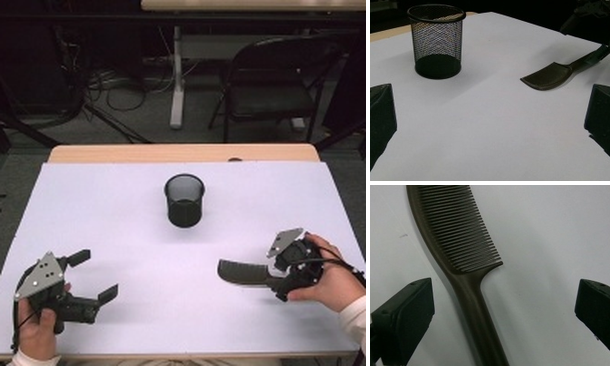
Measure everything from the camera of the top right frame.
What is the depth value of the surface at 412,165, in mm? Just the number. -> 196
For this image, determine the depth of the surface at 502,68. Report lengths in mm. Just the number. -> 383
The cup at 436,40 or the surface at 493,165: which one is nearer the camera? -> surface at 493,165
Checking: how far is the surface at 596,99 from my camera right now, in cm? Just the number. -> 8.5
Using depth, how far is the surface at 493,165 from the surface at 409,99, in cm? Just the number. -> 15.3
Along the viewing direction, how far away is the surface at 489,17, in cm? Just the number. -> 64.8
